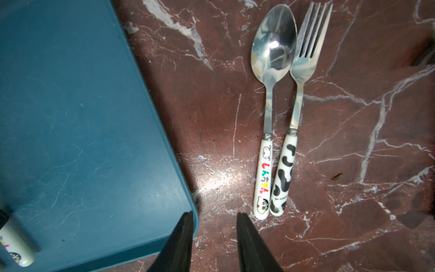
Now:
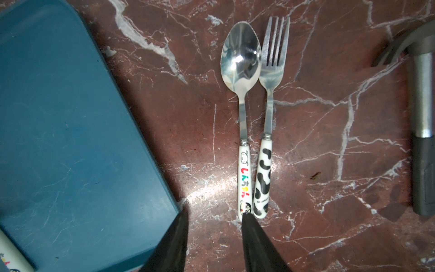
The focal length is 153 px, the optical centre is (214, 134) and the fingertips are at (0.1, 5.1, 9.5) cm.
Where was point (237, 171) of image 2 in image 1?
[257, 165]
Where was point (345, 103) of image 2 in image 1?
[378, 102]
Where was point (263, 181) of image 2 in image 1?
[284, 178]
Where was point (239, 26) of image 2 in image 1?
[279, 8]
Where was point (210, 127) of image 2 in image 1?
[232, 118]
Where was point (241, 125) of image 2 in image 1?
[265, 118]
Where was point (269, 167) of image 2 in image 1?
[292, 164]
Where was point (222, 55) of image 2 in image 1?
[256, 38]
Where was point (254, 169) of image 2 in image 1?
[274, 165]
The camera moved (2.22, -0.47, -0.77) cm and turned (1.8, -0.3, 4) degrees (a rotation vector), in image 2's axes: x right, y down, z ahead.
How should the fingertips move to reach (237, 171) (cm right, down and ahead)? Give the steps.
Match in image 1: (257, 165)
Lens distortion: small
With the camera's turn undone = (257, 165) rotated by (-1.8, 0.3, -4) degrees = (260, 167)
Parallax in x = 260 - 237 = 23 px
Pixels from centre = 260 - 214 = 46 px
Depth = (focal length · move right - pixels from centre · move ahead) / parallax = (153 · 2.22 - 46 · (-0.77)) / 23 = (339.66 - (-35.42)) / 23 = 375.08 / 23 = 16.3 cm
Right of the camera ≈ 2.5 cm
Down from the camera ≈ 3.7 cm
Offset = (right, down, depth) - fingertips = (2.5, 3.7, 16.3) - (0.1, 5.1, 9.5) = (2.4, -1.4, 6.8) cm
Between the fingers? no
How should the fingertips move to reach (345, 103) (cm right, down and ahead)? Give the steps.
Match in image 1: (378, 102)
Lens distortion: small
With the camera's turn undone = (378, 102) rotated by (-1.8, 0.3, -4) degrees = (376, 95)
Parallax in x = 376 - 345 = 31 px
Pixels from centre = 376 - 214 = 162 px
Depth = (focal length · move right - pixels from centre · move ahead) / parallax = (153 · 2.22 - 162 · (-0.77)) / 31 = (339.66 - (-124.74)) / 31 = 464.4 / 31 = 15.0 cm
Right of the camera ≈ 13.0 cm
Down from the camera ≈ -2.8 cm
Offset = (right, down, depth) - fingertips = (13.0, -2.8, 15.0) - (0.1, 5.1, 9.5) = (12.9, -7.9, 5.5) cm
Between the fingers? no
